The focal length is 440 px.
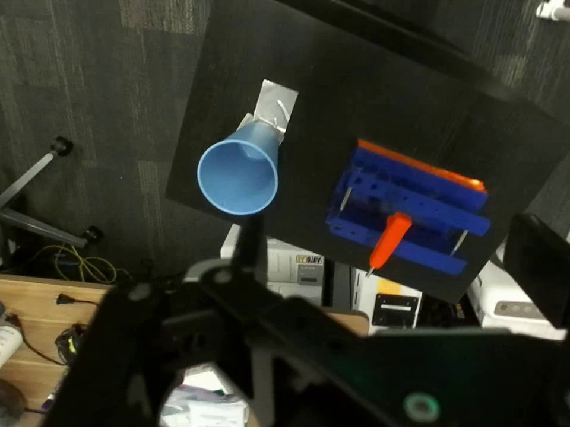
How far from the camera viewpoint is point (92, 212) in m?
1.957

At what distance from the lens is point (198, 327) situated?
11.3cm

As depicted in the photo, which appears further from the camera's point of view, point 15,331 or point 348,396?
point 15,331

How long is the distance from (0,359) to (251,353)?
1.365 m

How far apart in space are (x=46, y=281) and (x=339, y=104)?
99.1 centimetres

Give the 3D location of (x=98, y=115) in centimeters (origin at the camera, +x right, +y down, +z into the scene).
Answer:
(-71.1, -37.4, 172.8)

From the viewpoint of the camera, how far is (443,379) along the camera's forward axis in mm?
76

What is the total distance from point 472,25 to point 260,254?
5.066ft

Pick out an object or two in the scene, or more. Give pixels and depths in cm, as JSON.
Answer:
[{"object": "red handle", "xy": [390, 242], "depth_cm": 52.5}, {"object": "rack", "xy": [436, 201], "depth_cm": 52.6}]

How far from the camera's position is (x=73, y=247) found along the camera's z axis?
2.025 metres

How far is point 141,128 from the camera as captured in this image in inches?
68.15

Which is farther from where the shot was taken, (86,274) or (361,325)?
(86,274)

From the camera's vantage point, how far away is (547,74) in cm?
143.6

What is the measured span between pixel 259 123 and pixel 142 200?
1435 mm

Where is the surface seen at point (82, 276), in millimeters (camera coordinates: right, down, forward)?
(-917, 285, 2053)

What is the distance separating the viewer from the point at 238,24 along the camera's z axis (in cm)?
54.1

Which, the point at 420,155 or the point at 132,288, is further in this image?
the point at 420,155

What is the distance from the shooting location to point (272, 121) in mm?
592
